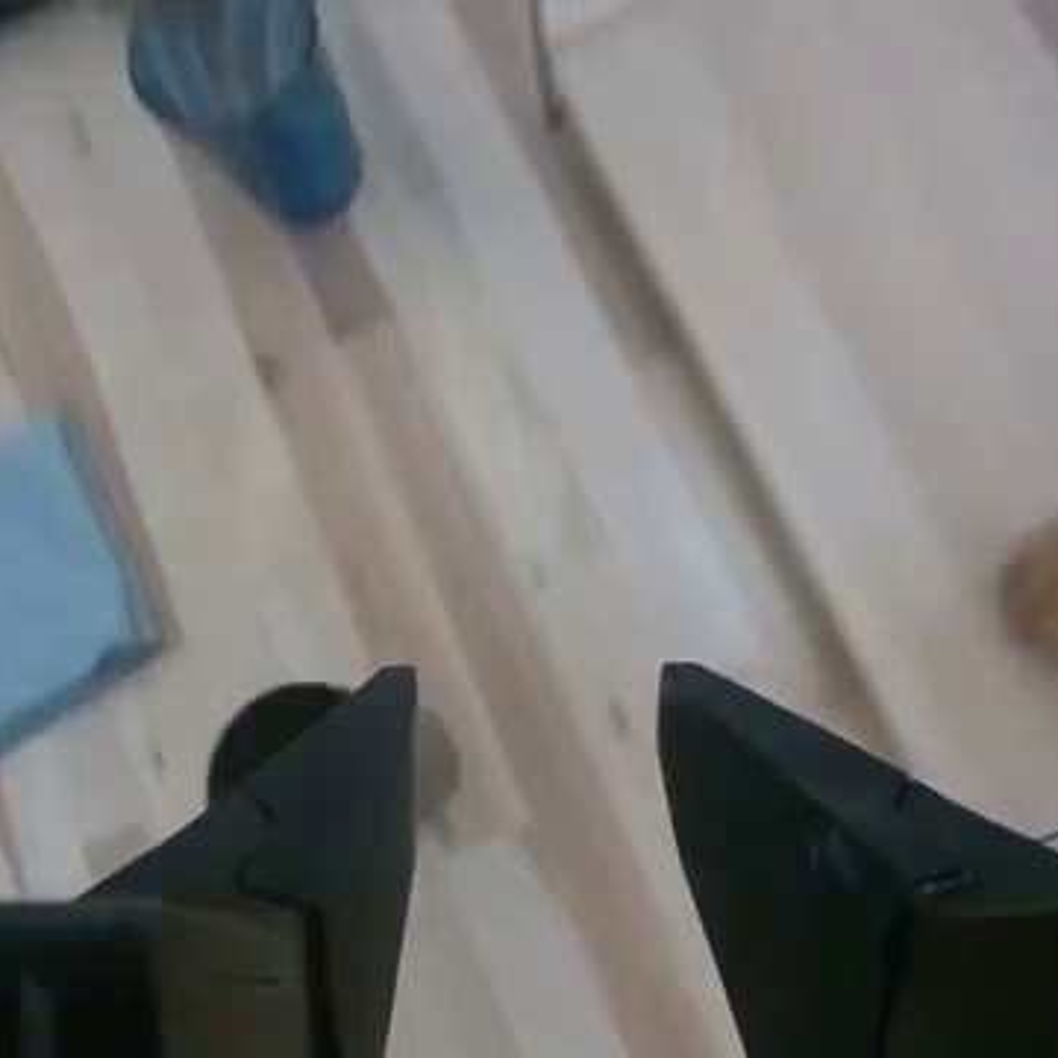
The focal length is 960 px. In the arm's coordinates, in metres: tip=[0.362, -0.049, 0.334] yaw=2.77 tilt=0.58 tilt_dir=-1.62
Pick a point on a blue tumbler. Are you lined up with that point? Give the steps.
Blue tumbler: pixel (230, 72)
Going straight down, the gripper lands at: (619, 707)
Offset right in the image ≈ -0.159 m
Offset up in the image ≈ 0.277 m
Image right, in the arm's axes = (cos(yaw), sin(yaw)) = (cos(2.77), sin(2.77)) = (-0.932, 0.363)
Image up, in the arm's axes = (-sin(yaw), cos(yaw)) = (-0.363, -0.932)
Move = offset right · image right + offset up · image up = -0.159 · (-0.932, 0.363) + 0.277 · (-0.363, -0.932) = (0.048, -0.316) m
New position = tip + move = (0.362, -0.049) + (0.048, -0.316) = (0.410, -0.365) m
Length of the move = √(0.048² + (-0.316)²) = 0.320 m
Lined up (within 0.02 m)? 0.320 ≥ 0.02, so no
